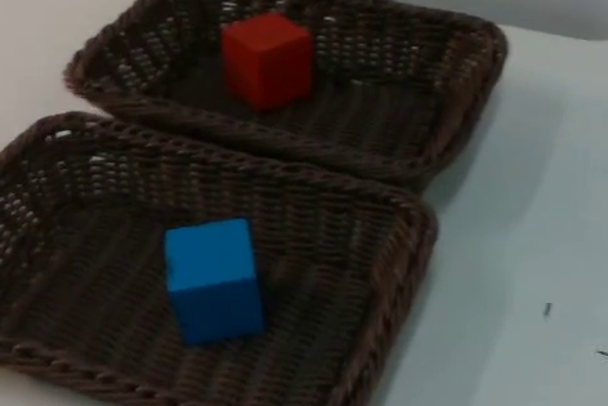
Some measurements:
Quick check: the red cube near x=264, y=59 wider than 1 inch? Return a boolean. True
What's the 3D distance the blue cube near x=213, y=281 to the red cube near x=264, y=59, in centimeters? 21.8 centimeters
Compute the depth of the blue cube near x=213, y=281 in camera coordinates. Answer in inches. 17.3 inches
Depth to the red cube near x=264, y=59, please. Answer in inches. 22.8 inches
